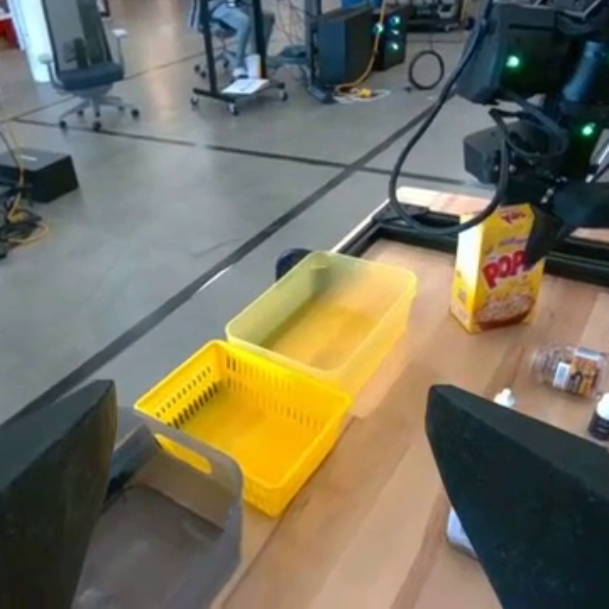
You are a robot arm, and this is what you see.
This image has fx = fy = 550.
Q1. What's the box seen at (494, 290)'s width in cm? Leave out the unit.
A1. 8.2

